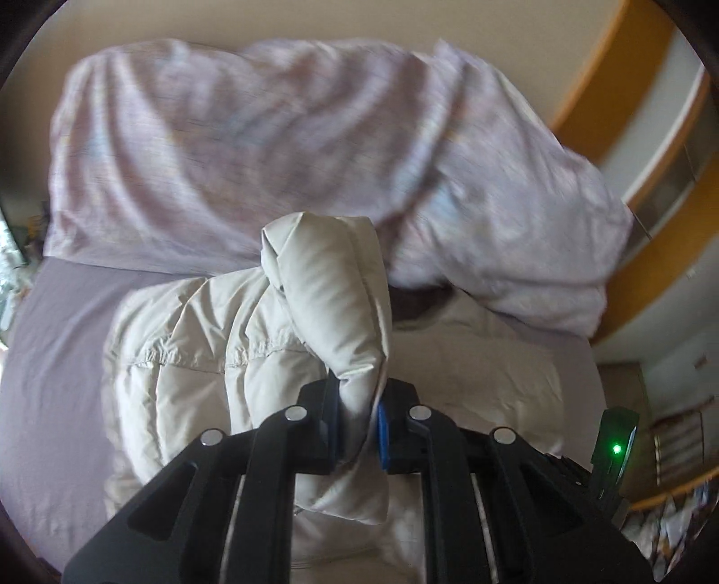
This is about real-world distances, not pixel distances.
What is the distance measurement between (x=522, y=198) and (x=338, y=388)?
0.37 metres

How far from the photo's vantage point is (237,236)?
298 mm

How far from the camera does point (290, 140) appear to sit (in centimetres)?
25.6

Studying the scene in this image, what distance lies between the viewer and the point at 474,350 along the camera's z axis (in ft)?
1.04

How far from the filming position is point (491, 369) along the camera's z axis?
0.989 feet

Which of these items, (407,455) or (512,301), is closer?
(407,455)

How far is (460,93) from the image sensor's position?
0.26 m

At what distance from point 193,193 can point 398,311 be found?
0.937 ft

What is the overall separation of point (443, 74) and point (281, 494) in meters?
0.39

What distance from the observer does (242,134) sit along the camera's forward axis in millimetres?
235

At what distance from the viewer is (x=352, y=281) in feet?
0.34

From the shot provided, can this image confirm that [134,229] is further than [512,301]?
No

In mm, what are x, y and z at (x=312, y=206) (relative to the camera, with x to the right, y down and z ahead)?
(-50, -99, 301)

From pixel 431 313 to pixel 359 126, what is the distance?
253mm

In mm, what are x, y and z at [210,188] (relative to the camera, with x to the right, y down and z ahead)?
(-159, -114, 254)

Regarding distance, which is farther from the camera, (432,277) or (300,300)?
(432,277)

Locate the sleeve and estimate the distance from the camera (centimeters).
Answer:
[330, 297], 10.0 centimeters

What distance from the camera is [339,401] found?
0.09 m
